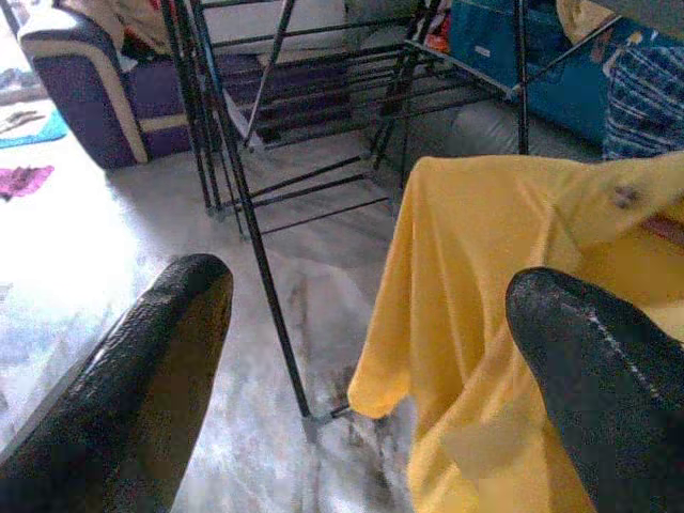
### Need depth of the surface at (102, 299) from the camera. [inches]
42.1in.

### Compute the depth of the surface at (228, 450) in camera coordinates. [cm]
79.8cm.

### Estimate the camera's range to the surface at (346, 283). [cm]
109.1cm.

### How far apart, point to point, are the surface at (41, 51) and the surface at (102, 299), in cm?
74.1cm.

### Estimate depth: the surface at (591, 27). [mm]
725mm.

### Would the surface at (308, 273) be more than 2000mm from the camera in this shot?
Nope.

